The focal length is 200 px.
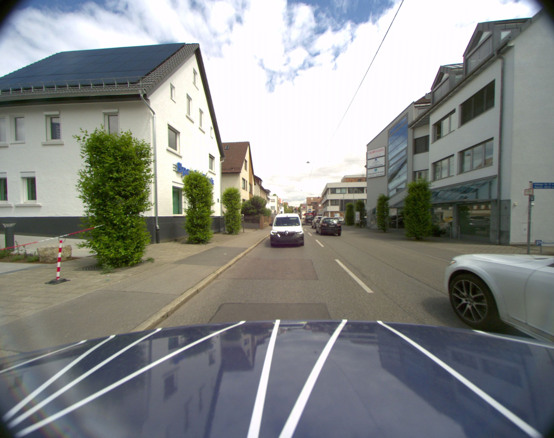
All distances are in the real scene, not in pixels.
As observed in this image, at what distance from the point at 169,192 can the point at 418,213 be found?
1490 cm

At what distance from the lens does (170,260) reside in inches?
276

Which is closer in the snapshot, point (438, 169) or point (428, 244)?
point (428, 244)

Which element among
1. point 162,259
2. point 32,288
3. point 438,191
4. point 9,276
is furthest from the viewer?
point 438,191

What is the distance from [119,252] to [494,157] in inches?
698

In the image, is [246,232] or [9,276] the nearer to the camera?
[9,276]

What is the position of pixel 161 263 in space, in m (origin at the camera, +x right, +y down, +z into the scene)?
(-3.76, 1.47, 6.43)

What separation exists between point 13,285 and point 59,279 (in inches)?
26.5

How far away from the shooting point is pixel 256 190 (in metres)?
40.3

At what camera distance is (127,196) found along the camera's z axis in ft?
17.2

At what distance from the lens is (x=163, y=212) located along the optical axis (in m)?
10.4

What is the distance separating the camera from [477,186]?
12.9m

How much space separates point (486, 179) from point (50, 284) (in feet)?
62.4

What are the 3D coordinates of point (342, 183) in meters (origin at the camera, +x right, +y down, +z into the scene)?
(19.87, -10.76, 60.59)

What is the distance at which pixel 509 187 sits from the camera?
10173 mm

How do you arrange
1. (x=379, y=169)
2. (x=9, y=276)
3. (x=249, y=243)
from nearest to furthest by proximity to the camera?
(x=9, y=276)
(x=249, y=243)
(x=379, y=169)

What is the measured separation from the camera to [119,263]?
524 cm

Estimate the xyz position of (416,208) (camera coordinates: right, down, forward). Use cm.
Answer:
(894, -68, 1269)

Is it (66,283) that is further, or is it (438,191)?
(438,191)

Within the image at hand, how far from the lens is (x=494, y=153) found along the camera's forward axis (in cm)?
1095

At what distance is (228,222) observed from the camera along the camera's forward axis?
15830 millimetres

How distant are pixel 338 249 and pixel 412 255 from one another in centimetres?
319

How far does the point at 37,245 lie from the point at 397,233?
23583mm
